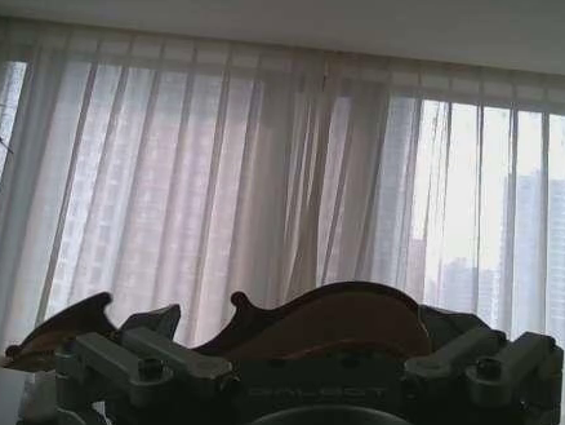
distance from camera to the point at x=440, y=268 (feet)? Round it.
I'd say 9 ft.
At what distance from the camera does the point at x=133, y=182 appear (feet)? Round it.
Somewhere near 9 ft.
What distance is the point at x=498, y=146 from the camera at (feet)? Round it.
About 9 ft from the camera.
